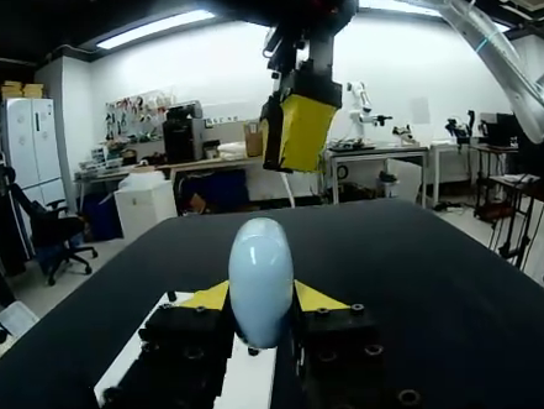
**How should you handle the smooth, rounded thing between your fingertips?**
Hold it with a gentle, even grip and move slowly, since its curved surface could slip out.

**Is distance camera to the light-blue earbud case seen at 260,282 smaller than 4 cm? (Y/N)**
N

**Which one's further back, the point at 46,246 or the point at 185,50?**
point at 185,50

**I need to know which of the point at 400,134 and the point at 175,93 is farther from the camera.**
point at 175,93

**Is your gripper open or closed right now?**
It's closed around a smooth, rounded object, with a fingertip on each side.

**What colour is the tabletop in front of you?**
Black or very dark

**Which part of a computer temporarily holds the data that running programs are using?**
RAM (main memory)

